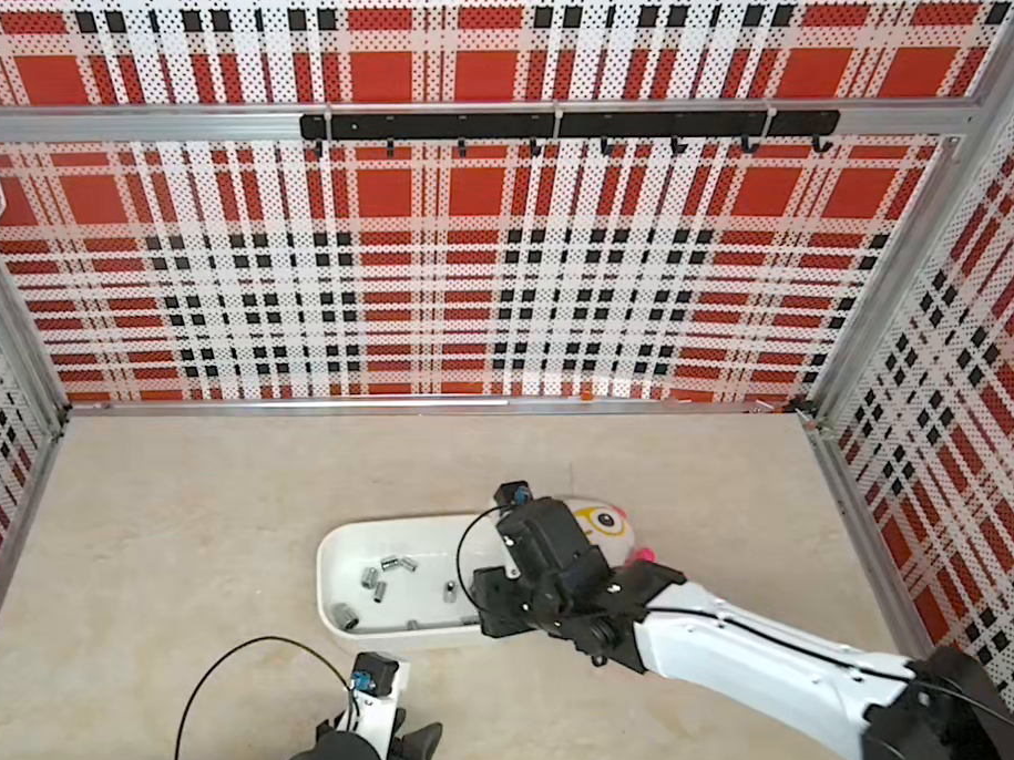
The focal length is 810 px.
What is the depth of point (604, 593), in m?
0.647
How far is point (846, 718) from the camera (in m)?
0.479
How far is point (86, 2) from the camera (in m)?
0.832
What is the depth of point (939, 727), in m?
0.509
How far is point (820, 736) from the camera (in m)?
0.509
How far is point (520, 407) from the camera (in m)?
1.316
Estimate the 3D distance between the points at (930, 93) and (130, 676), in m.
1.134
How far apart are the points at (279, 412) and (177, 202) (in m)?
0.380
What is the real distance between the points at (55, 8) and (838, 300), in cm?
103.8
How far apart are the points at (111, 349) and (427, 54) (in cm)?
62.9
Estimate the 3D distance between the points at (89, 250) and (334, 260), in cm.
32.2
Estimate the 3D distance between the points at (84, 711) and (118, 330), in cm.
54.8
